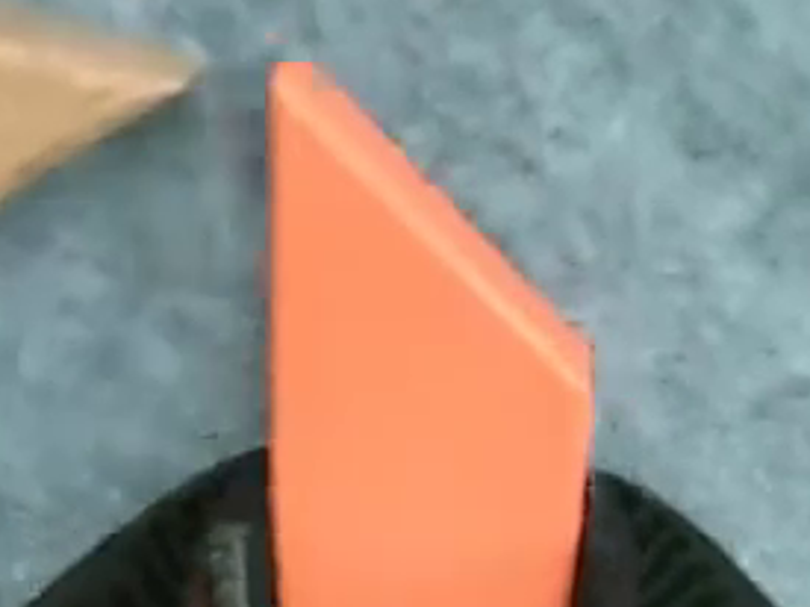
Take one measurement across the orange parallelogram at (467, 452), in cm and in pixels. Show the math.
True size ≈ 2.6 cm
Opposite edges: (269, 454), (590, 452)
Size in pixels = √((590 − 269)² + (454 − 452)²) = 321 px
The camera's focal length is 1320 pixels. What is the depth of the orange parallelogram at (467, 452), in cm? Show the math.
Distance from the camera = focal length × true size / size in pixels = 1320 × 2.6 / 321 = 10.7 cm
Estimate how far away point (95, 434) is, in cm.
11.9
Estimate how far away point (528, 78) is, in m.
0.108
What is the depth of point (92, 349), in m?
0.117
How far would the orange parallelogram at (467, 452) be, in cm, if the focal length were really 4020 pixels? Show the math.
Distance from the camera = focal length × true size / size in pixels = 4020 × 2.6 / 321 = 32.6 cm
